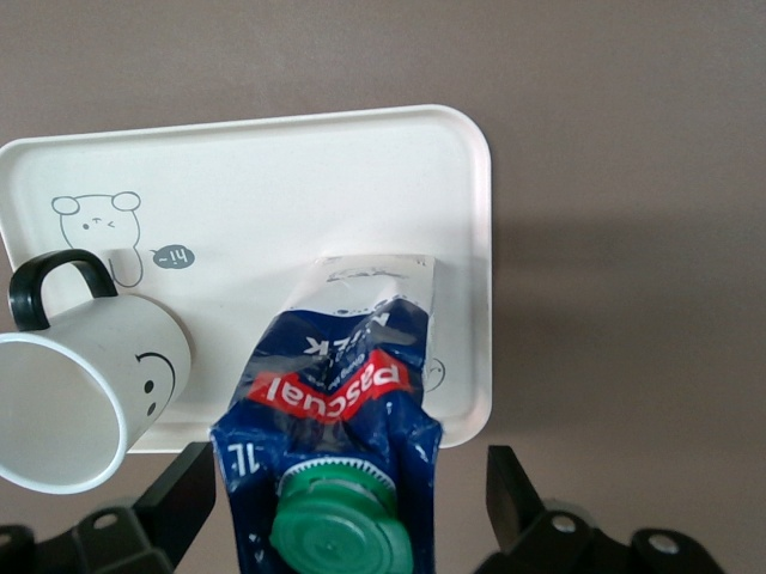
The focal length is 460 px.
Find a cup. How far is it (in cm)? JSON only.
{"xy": [60, 400], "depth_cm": 29.1}
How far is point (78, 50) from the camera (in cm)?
26.9
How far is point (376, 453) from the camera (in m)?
0.12
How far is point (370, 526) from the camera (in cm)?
10.6
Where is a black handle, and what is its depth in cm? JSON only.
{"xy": [25, 292], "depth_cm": 23.2}
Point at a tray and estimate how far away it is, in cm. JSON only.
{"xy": [206, 218], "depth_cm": 29.1}
